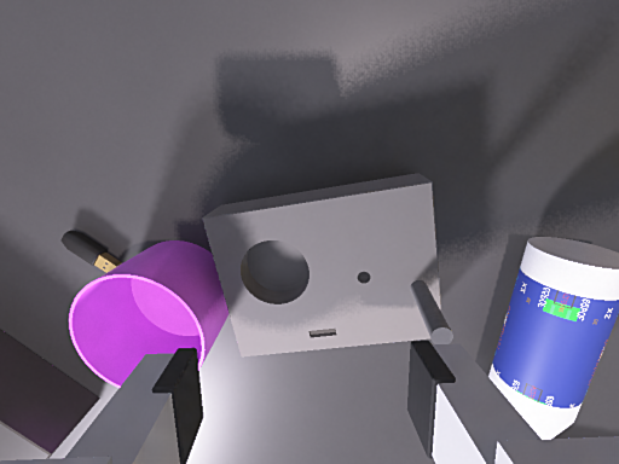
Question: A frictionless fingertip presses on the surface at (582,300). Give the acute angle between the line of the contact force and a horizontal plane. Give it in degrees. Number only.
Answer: 72

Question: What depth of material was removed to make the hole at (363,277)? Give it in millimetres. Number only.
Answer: 4

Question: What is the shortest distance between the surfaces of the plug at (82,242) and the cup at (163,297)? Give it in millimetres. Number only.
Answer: 7

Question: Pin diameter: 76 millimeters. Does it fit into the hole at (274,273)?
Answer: no

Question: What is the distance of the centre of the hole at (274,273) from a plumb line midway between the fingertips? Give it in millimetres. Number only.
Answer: 24

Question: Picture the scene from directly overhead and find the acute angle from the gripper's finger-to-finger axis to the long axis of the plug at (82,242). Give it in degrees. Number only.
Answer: 37

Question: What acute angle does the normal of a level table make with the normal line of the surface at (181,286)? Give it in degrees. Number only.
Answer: 89

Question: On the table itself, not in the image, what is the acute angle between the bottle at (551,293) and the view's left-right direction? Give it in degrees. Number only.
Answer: 86

